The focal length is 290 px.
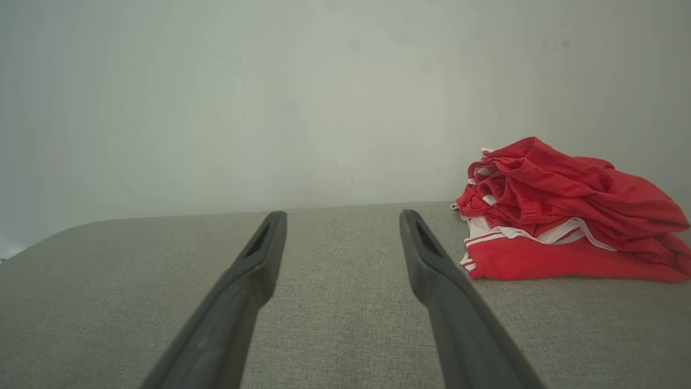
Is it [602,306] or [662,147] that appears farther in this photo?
[662,147]

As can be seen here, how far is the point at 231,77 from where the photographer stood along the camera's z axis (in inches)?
21.49

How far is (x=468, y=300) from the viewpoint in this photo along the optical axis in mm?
68

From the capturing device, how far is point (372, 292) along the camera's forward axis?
255 mm

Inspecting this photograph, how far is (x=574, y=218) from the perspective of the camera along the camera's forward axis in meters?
0.258

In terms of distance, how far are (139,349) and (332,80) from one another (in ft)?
1.526

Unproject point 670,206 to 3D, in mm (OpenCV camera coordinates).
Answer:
(272, 9, 219)

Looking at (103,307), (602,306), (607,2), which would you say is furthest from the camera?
(607,2)

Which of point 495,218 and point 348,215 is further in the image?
point 348,215

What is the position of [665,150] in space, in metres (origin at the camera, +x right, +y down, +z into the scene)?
(0.555, -0.078, 0.462)

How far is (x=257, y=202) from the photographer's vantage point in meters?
0.636

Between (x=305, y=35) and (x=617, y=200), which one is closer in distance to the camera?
(x=617, y=200)

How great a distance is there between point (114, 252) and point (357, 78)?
0.447 meters

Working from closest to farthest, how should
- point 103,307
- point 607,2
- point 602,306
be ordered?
point 602,306
point 103,307
point 607,2

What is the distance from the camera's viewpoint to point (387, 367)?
0.620 ft

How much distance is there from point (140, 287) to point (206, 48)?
43.4cm

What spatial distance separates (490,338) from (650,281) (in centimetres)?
28.6

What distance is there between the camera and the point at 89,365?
213 mm

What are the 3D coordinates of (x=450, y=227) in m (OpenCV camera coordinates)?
(0.130, 0.041, 0.348)

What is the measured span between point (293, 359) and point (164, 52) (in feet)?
1.956

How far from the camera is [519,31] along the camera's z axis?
0.445 metres

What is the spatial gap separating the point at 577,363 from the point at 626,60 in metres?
0.503

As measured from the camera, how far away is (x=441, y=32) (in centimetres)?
46.6
